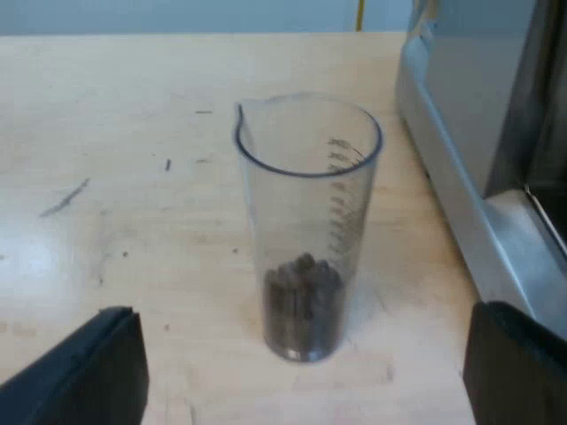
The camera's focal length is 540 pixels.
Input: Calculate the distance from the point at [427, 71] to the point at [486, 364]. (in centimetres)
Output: 26.2
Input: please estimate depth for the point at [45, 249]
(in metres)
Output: 0.303
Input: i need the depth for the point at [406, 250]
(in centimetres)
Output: 30.5
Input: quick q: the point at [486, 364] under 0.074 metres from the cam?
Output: no
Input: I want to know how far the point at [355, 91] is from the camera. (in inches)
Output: 17.2
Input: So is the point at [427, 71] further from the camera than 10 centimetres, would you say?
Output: yes
